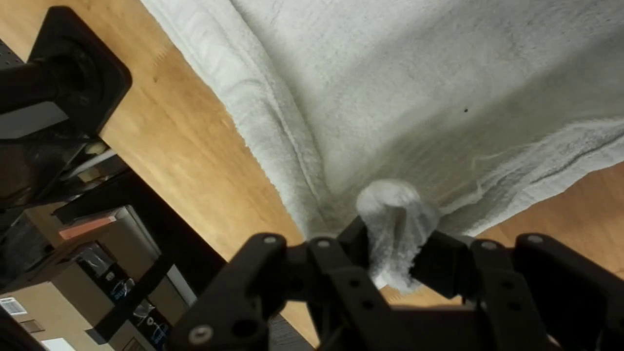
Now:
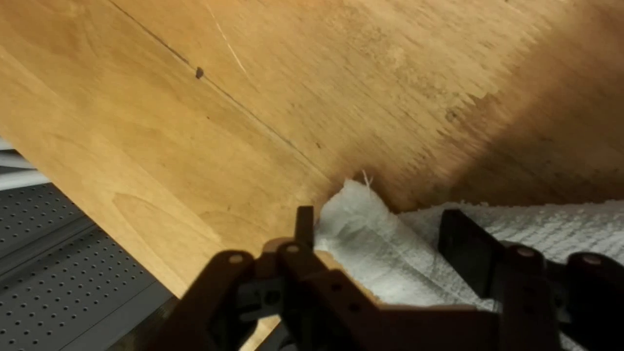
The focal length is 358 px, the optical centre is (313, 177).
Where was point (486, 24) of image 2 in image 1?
out of view
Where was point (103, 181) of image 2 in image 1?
out of view
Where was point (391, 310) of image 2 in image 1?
on the gripper
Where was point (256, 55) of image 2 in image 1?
out of view
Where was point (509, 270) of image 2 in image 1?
on the gripper
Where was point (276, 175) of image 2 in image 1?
out of view
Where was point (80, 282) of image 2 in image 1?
out of view
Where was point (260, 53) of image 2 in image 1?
out of view
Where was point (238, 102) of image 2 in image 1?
out of view
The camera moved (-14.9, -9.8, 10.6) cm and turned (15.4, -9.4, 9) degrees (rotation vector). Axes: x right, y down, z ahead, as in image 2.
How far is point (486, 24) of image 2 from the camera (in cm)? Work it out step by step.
In image 1: out of view, so can't triangulate
Depth ≈ 13.7 cm
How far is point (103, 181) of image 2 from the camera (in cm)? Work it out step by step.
In image 1: out of view, so can't triangulate
Depth ≈ 25.7 cm
